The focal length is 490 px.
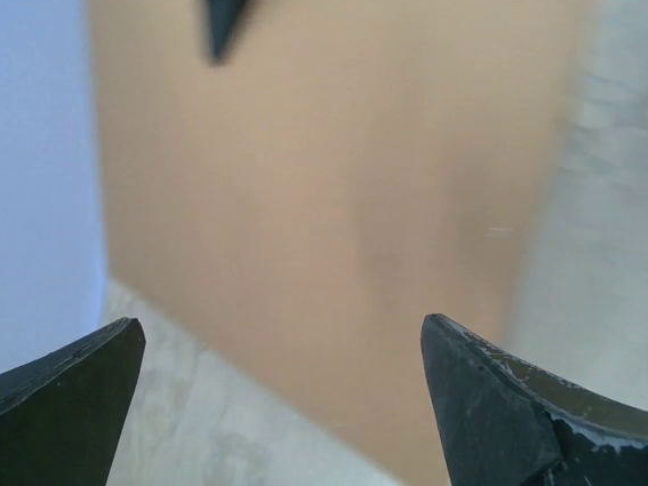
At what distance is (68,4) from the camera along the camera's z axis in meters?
0.662

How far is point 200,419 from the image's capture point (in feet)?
1.778

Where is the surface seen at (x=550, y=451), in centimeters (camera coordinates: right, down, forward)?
(3.4, 3.1, 7.4)

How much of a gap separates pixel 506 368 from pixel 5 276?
64.3 cm

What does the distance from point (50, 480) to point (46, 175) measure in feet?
2.088

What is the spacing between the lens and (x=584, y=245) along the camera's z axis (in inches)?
15.72

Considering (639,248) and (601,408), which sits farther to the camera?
(639,248)

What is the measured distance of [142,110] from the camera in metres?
0.400

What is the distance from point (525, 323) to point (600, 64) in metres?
0.231

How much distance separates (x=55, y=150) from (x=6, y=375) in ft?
2.099

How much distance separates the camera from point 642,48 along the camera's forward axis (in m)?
0.413

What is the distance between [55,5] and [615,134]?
2.251ft

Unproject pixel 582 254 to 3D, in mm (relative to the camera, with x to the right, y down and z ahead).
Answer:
(207, 9, 399)

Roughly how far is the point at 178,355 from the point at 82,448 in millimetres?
495

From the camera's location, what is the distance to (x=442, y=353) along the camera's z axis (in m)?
0.129

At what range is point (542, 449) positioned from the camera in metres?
0.077

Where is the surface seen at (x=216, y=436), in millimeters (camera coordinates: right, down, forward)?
(-117, 210, 527)

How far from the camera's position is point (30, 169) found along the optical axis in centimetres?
61.2

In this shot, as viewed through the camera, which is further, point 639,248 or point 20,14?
point 20,14

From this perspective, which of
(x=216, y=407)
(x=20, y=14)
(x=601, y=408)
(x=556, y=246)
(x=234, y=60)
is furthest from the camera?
(x=20, y=14)

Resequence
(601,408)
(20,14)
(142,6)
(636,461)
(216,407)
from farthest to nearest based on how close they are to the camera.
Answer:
1. (20,14)
2. (216,407)
3. (142,6)
4. (601,408)
5. (636,461)

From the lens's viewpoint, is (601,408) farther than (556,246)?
No

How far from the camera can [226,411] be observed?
528 mm
